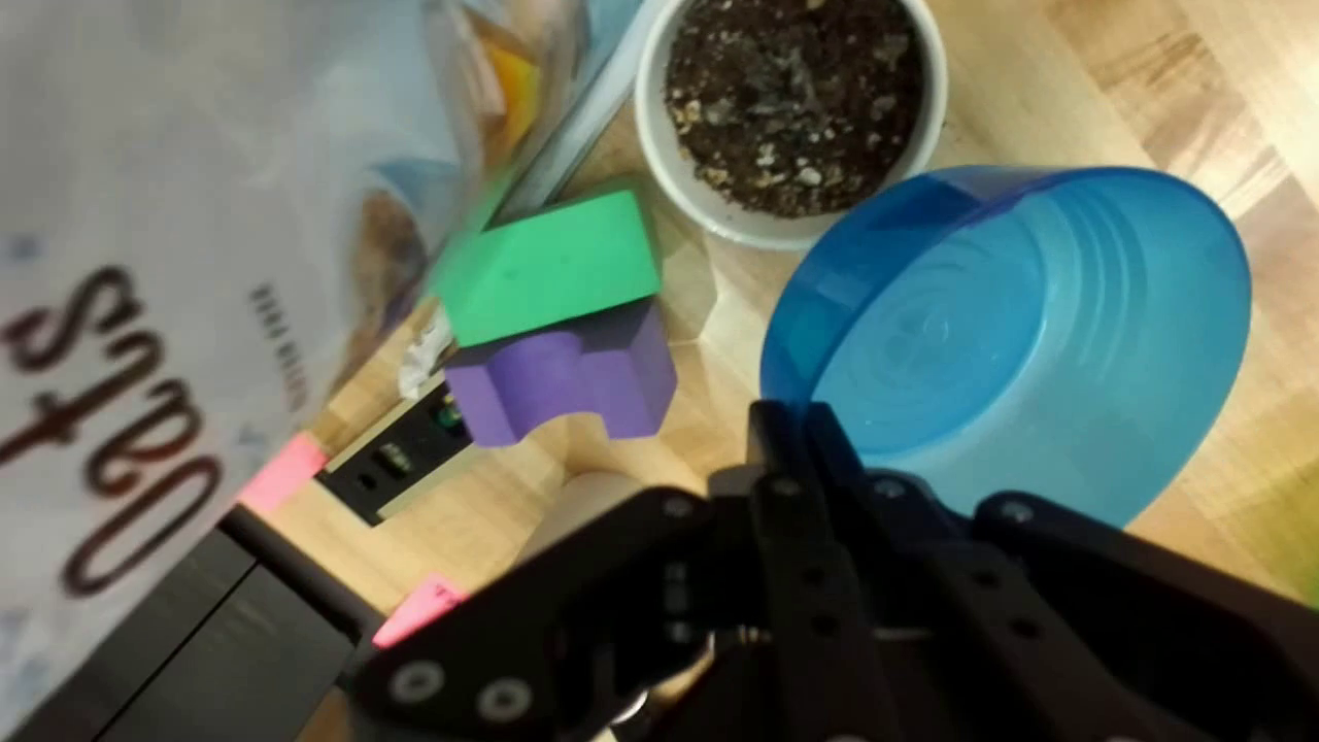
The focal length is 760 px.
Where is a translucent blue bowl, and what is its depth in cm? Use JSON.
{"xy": [957, 329], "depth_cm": 20.4}
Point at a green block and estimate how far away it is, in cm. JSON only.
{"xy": [556, 267], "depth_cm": 25.5}
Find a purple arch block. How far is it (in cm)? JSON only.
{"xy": [561, 376], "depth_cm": 28.4}
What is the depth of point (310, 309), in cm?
13.4
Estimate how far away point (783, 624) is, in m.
0.086
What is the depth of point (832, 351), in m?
0.156
